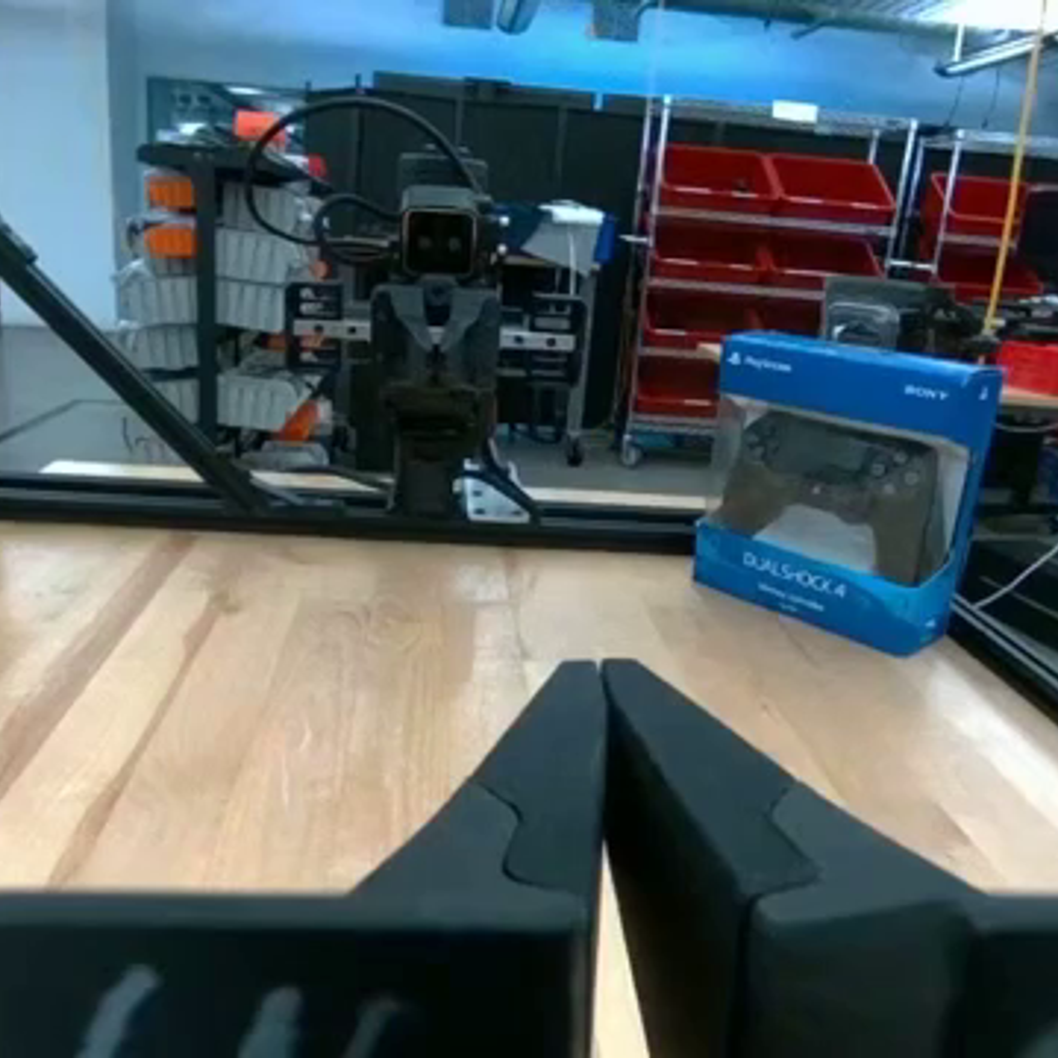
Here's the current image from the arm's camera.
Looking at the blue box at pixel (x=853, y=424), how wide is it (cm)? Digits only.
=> 16.4
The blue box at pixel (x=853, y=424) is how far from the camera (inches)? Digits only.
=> 23.0
